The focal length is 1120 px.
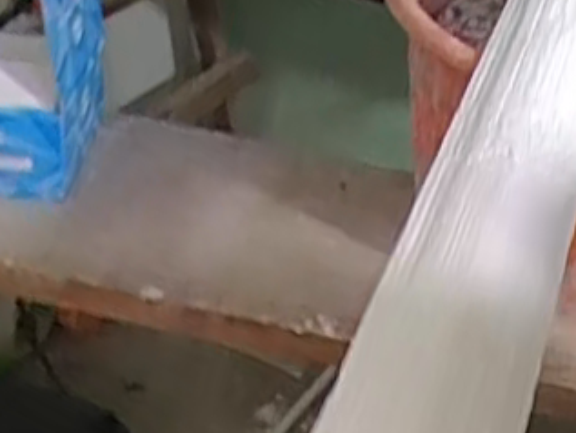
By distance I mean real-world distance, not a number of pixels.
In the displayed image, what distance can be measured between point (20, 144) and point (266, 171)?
0.587 ft

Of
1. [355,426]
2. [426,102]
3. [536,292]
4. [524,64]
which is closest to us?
[355,426]

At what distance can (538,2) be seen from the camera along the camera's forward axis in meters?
0.648

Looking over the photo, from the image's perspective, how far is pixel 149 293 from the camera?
2.432 feet

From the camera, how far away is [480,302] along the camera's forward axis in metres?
0.440

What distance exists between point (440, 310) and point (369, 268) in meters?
0.333

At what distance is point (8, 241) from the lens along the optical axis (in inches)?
29.95

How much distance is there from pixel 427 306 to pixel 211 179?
0.440 metres

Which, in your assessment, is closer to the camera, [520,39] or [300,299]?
[520,39]

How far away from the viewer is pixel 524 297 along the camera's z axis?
17.68 inches

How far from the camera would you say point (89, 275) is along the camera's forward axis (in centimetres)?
75.2

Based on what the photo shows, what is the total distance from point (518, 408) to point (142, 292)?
37.6 centimetres

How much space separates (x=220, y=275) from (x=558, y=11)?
27.9 cm

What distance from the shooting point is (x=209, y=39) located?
2192 mm

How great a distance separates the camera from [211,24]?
82.64 inches

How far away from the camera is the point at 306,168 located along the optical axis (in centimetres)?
85.5

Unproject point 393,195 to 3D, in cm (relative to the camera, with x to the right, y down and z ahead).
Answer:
(8.1, -1.6, 85.9)

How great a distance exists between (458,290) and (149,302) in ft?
1.133

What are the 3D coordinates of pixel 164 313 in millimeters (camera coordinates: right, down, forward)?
(-81, 64, 750)

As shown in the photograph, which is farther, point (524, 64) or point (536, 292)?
point (524, 64)

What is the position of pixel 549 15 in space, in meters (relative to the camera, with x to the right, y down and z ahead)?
(0.149, -0.114, 0.626)

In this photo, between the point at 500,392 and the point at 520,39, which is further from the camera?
the point at 520,39

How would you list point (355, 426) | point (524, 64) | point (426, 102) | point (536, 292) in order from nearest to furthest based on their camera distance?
point (355, 426) → point (536, 292) → point (524, 64) → point (426, 102)
